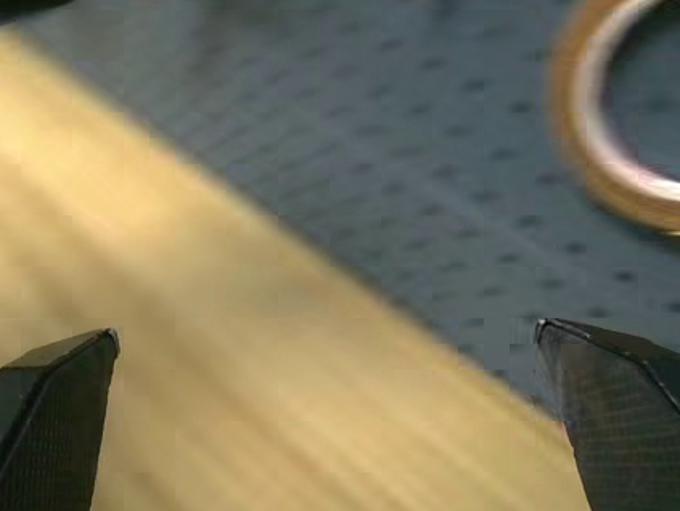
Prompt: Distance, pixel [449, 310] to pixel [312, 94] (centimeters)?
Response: 14.3 centimeters.

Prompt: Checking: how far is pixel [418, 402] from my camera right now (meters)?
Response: 0.346 meters.

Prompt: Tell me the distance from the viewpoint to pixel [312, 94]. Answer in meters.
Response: 0.356 meters.

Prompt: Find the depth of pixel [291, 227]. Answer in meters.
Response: 0.426 meters.

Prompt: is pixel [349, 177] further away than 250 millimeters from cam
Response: Yes.

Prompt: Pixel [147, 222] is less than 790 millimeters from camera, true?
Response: Yes.

